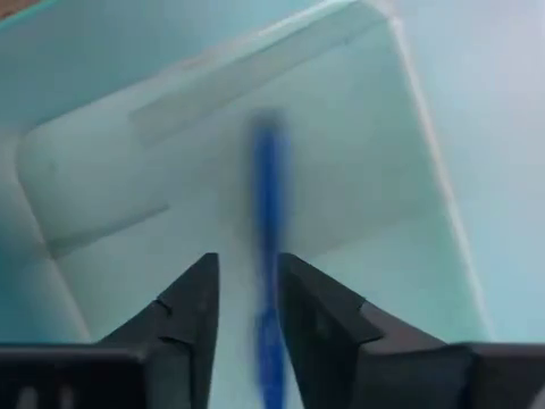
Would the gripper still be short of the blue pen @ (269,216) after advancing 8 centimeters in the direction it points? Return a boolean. false
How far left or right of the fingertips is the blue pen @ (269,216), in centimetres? Something like 1.1 centimeters right.
